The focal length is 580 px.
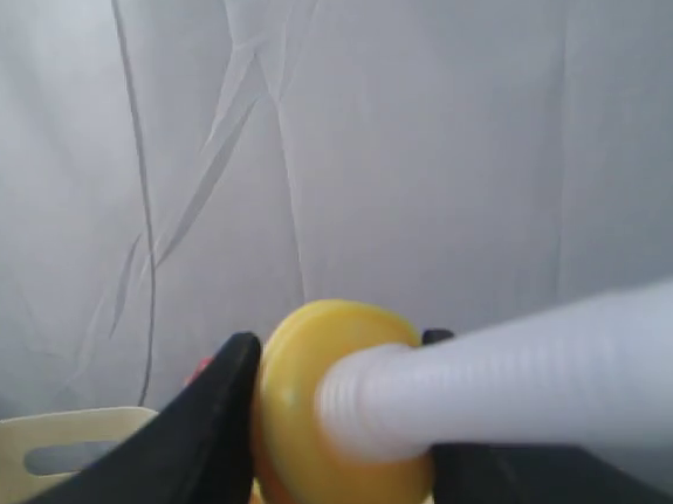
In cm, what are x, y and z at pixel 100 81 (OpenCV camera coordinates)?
(-20.9, -15.1, 50.8)

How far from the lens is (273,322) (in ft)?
1.935

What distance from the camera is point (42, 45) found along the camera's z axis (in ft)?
1.641

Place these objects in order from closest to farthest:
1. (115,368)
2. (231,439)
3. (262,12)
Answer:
(231,439) → (262,12) → (115,368)

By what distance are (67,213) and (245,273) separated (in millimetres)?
180

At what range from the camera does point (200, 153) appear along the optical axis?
0.527 meters

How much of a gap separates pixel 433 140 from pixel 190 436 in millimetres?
453

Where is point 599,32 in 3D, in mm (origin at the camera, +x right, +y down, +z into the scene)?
(212, -177, 458)

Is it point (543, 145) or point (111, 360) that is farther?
point (111, 360)

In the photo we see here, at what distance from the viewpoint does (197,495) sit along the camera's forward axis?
0.071m

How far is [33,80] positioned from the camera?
1.683 ft

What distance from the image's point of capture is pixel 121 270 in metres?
0.582

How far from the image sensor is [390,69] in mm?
483

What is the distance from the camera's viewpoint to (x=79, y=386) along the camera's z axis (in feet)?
2.114

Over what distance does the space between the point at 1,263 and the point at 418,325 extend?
1.390ft

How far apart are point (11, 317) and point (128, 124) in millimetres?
256

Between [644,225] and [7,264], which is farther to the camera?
[7,264]

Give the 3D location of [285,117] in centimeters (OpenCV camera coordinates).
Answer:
(-4.6, -12.0, 50.7)

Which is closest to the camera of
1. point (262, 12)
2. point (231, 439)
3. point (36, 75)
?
point (231, 439)

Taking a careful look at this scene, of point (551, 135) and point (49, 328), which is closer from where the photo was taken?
point (551, 135)

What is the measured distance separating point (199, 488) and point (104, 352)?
0.602m

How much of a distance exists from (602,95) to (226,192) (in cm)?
33.9

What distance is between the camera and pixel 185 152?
0.527m
